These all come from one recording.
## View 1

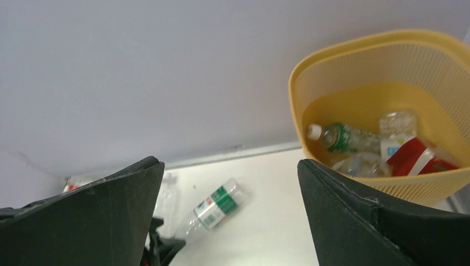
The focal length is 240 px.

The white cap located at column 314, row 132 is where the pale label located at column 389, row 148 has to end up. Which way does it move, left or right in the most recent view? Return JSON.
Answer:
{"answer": "left"}
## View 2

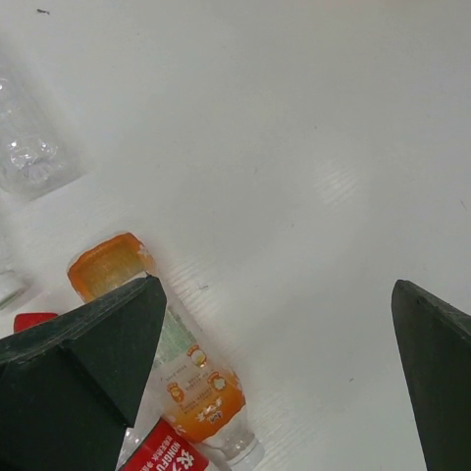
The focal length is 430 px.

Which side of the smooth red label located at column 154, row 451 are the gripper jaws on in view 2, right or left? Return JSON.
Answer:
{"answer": "right"}
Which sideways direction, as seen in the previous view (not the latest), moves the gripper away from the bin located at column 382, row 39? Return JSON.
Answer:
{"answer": "left"}
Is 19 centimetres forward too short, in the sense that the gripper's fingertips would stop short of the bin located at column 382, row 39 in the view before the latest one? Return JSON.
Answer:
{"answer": true}
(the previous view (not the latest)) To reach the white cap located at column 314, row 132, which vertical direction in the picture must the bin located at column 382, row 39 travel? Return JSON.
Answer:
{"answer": "down"}
